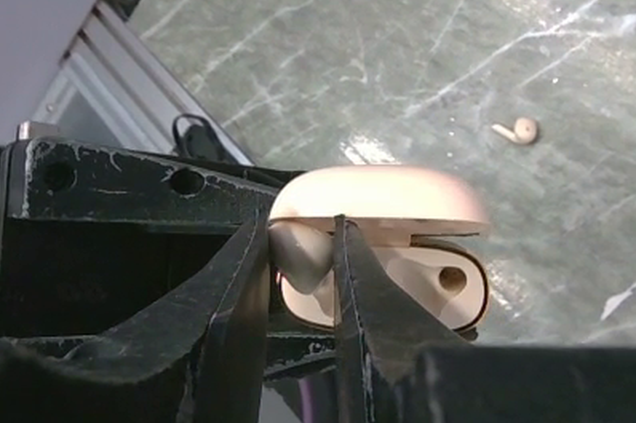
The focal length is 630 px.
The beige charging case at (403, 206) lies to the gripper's right.
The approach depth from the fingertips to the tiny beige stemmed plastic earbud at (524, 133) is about 20.7 cm.
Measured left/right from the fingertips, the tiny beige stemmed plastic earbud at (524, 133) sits 14.1 cm to the right.
